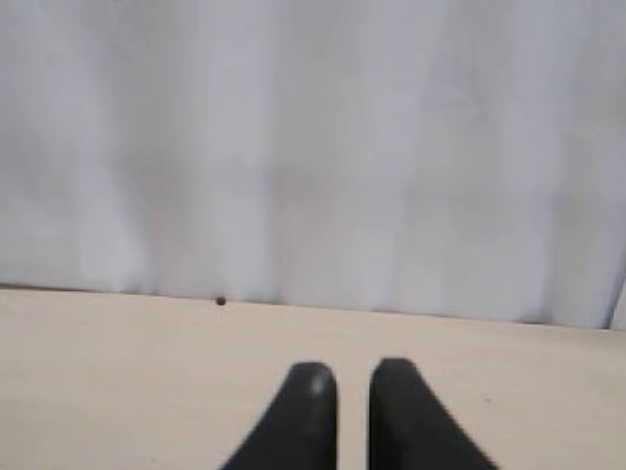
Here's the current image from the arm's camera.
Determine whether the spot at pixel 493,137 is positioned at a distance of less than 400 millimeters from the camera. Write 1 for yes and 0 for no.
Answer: 0
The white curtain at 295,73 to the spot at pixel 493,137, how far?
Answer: 168 millimeters.
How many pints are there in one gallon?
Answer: 8 pints
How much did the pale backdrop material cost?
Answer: The photo can't tell us what the backdrop material cost.
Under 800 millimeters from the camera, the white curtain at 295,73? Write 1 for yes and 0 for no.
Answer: 1
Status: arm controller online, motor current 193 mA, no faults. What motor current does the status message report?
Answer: 193 mA
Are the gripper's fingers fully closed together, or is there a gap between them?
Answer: Slightly open, with a narrow gap
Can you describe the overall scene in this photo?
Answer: Two dark gripper fingers reach in from the bottom edge over a pale, light-coloured surface that is mostly bare. Behind it hangs a whitish, fabric-like backdrop with soft vertical folds. A tiny dark round spot is visible near the line where the surface meets the backdrop.
